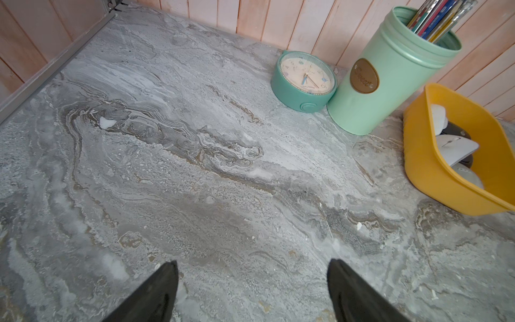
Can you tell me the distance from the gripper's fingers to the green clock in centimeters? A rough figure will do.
Around 31 cm, I'd say.

